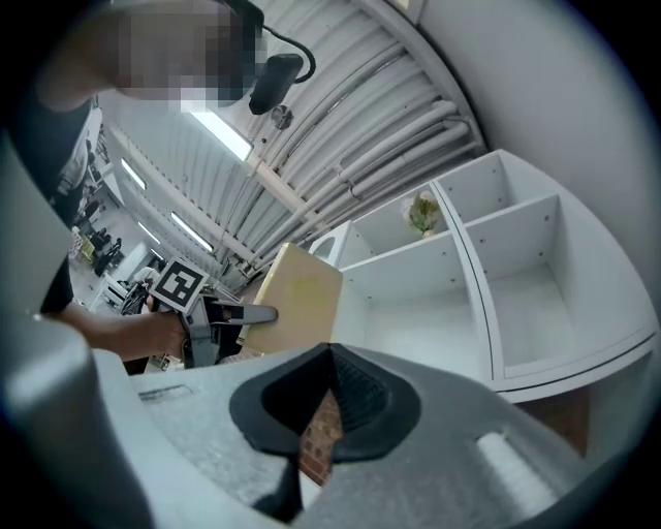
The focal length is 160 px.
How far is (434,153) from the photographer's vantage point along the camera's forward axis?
0.894 m

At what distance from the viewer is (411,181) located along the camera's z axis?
1112 millimetres

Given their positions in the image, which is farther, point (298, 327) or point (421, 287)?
point (421, 287)

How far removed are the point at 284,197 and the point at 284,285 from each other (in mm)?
1793

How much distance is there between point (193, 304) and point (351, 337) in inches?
19.90

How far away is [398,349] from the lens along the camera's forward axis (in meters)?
0.465

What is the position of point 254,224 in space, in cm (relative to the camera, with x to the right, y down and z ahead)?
(-143.0, -71.1, 270.4)

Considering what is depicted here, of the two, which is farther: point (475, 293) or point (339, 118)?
point (339, 118)

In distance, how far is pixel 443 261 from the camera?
15.48 inches

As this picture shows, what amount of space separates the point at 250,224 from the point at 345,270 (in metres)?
2.784

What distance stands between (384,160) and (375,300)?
111.6 centimetres

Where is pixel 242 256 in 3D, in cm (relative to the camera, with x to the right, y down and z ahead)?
(-205.2, -13.8, 331.7)

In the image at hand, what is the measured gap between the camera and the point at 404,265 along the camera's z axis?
1.486 ft

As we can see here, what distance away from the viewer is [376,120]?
1097 millimetres

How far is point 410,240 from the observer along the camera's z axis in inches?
28.68

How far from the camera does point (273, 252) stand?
2.444 metres

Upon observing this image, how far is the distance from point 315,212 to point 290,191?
1.546ft

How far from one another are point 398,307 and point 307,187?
5.892 feet

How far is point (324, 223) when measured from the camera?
5.684ft

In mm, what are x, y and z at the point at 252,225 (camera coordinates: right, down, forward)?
(-1488, -701, 2732)

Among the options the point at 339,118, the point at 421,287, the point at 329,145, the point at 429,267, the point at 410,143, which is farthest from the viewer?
the point at 329,145

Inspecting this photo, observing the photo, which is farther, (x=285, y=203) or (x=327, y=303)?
(x=285, y=203)

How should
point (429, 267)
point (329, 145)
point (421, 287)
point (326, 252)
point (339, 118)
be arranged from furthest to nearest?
point (329, 145) → point (339, 118) → point (326, 252) → point (421, 287) → point (429, 267)
